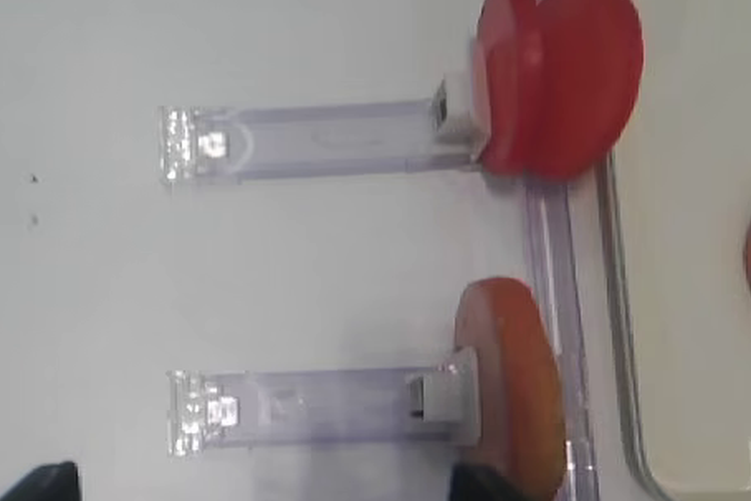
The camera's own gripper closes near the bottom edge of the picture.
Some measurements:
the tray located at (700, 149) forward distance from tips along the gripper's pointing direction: 27 centimeters
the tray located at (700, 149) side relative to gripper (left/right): Right
